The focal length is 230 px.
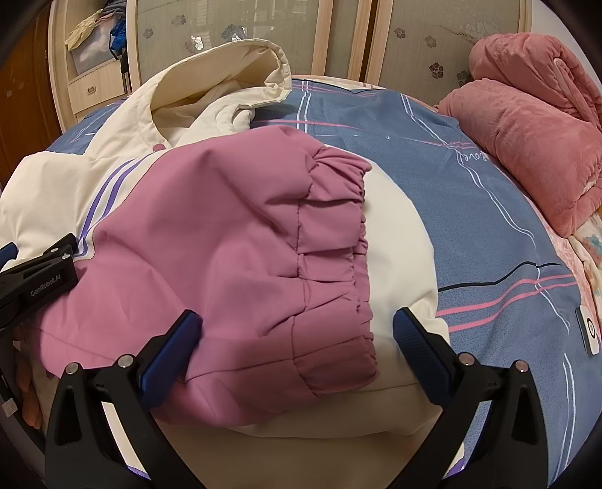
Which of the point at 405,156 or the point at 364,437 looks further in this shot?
the point at 405,156

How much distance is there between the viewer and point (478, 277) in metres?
0.175

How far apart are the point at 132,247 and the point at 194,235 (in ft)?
0.146

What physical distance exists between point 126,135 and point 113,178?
11.3 centimetres

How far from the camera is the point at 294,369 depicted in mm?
82

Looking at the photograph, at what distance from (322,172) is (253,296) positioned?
0.216 feet

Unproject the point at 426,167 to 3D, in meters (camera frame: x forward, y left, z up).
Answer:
(0.308, -0.202, 0.123)

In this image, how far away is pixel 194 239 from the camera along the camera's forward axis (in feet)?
0.365

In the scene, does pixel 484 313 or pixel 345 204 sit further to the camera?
pixel 484 313

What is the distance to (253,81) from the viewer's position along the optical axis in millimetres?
360

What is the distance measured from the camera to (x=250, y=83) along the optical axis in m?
0.360

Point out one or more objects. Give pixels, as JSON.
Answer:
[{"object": "pink blanket", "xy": [534, 139]}]

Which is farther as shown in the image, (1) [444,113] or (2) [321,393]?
(1) [444,113]

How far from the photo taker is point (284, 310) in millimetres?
92

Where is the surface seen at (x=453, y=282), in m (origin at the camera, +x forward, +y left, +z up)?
(0.170, -0.138, -0.032)

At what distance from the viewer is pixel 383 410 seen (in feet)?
0.268

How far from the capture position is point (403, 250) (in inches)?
4.58

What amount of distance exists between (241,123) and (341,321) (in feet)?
0.902
